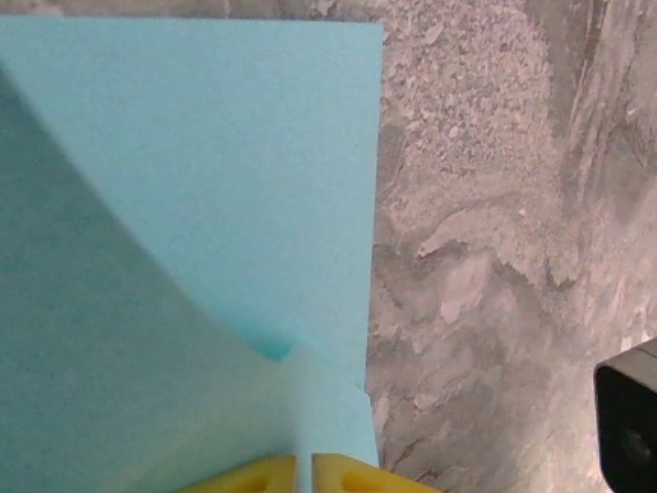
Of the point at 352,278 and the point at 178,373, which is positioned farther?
the point at 352,278

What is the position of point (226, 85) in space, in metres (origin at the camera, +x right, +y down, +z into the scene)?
(-0.012, -0.018, 0.068)

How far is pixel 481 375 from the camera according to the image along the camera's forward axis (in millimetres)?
160

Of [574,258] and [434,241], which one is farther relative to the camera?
[574,258]

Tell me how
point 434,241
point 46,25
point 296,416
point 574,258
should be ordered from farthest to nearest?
point 574,258 > point 434,241 > point 296,416 > point 46,25

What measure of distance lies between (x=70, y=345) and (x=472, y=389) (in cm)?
12.0

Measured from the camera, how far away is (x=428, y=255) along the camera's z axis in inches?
4.73

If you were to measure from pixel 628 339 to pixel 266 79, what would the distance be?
31.4 cm

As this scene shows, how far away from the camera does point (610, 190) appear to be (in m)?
0.221

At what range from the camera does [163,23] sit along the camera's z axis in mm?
60

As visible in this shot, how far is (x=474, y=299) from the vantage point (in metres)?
0.143

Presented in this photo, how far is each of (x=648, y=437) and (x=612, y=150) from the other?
0.107 metres

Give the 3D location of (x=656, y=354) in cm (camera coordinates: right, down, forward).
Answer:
(7.8, 2.6, 14.4)

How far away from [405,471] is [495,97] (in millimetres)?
85

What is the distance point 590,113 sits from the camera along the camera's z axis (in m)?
0.182

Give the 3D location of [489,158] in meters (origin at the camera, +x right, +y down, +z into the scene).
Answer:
(0.035, -0.019, 0.132)

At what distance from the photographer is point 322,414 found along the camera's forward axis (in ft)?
0.324

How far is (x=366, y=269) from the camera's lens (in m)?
0.101

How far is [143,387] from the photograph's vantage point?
68mm

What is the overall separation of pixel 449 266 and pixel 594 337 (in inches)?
6.29

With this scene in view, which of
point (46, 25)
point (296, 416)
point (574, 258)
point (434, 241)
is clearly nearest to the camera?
point (46, 25)

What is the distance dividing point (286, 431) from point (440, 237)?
0.172ft

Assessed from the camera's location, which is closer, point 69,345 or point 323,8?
point 69,345
